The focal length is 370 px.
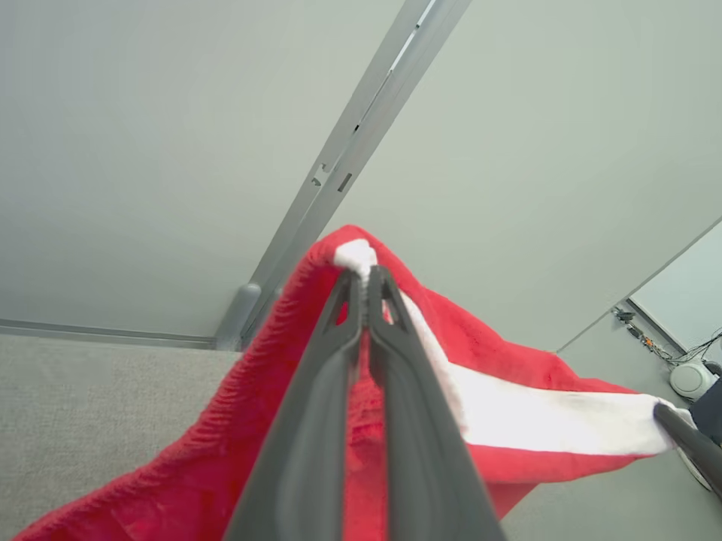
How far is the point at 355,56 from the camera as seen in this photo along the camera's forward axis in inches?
18.11

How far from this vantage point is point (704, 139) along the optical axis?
0.771 meters

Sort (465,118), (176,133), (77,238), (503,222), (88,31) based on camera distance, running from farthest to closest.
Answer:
(503,222), (465,118), (77,238), (176,133), (88,31)

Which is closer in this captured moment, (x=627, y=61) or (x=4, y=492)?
(x=4, y=492)

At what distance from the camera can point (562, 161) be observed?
694 mm

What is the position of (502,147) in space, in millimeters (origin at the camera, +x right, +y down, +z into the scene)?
(244, -212, 632)

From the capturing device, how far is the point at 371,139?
548mm

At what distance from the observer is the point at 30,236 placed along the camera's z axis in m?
0.461

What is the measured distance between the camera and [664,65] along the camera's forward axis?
0.617 m

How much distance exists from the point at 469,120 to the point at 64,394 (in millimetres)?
608

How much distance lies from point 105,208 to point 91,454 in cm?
33.8

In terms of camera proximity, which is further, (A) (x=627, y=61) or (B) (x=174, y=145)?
(A) (x=627, y=61)

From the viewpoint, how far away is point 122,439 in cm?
27.9

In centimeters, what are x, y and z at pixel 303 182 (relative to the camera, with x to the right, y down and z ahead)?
(-8.7, -13.3, 55.4)

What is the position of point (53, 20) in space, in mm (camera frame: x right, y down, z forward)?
(-305, -248, 332)

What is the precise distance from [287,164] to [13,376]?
385mm

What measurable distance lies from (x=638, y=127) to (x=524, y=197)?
24.9 cm

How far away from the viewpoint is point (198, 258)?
0.578 metres

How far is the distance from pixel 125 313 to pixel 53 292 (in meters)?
0.106

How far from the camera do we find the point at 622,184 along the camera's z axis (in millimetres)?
786

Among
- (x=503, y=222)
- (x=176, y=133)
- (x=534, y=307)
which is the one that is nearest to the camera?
(x=176, y=133)

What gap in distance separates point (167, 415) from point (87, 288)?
350mm

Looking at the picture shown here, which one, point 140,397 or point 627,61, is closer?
point 140,397
